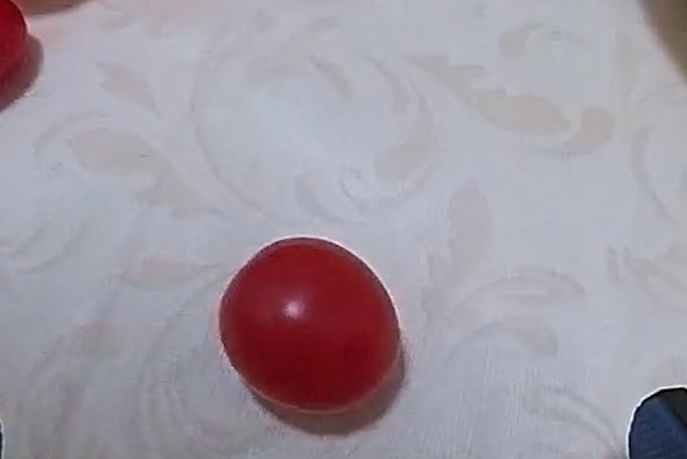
Grasp planning: width of the tomato in cm?
Answer: 3.0
For the tomato and the matt woven cloth, which is farther from the camera?
Answer: matt woven cloth
